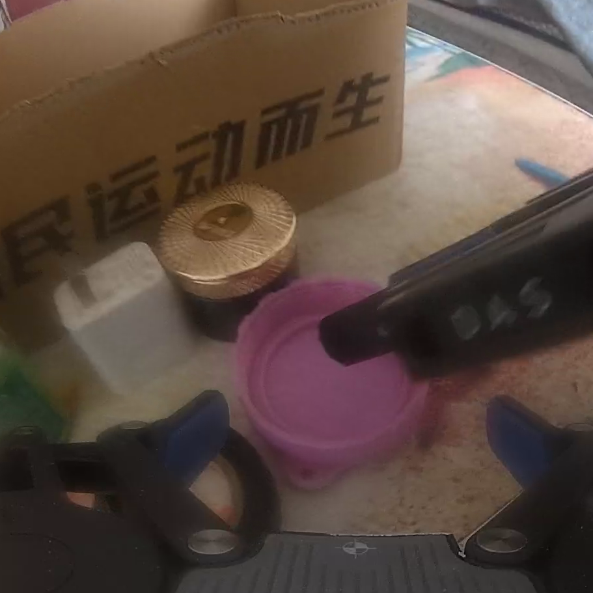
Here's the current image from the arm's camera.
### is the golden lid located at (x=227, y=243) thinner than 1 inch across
No.

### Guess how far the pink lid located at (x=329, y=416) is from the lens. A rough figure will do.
6 inches.

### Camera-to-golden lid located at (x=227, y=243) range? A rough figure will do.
7 inches.

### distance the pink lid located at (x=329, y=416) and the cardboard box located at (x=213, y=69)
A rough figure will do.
5 inches.

